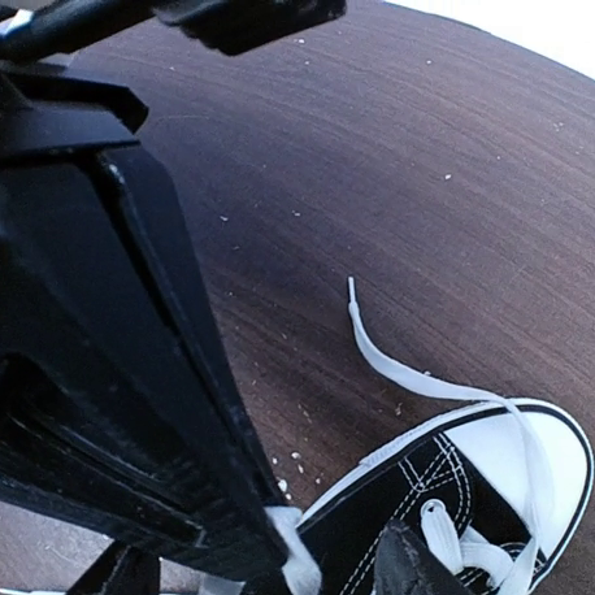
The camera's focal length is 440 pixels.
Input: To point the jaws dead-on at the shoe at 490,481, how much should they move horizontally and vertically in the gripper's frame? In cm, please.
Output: 9 cm right, then 3 cm down.
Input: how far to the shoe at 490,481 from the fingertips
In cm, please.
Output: Roughly 10 cm.
